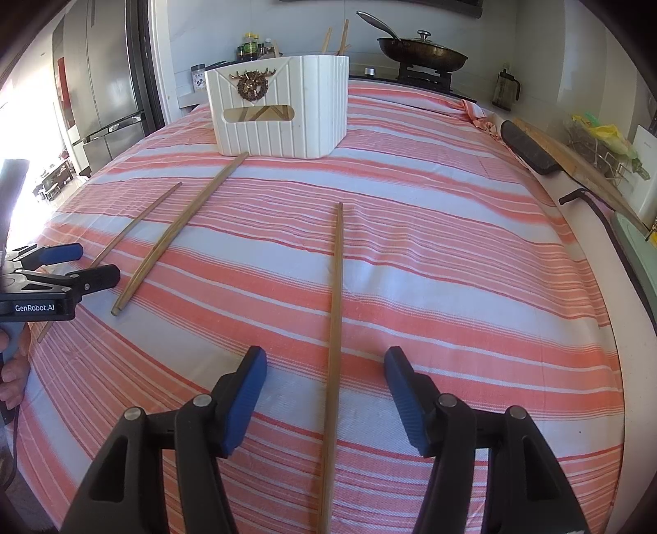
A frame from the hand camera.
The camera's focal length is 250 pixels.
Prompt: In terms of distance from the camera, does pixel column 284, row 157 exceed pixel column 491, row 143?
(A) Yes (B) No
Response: B

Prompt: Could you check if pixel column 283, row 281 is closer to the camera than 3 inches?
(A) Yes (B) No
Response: B

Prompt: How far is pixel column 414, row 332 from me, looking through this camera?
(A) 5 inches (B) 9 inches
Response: A

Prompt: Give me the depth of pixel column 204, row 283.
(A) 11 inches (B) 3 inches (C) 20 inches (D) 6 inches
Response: D

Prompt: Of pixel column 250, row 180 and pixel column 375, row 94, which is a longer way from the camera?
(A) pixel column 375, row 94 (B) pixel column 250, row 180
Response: A

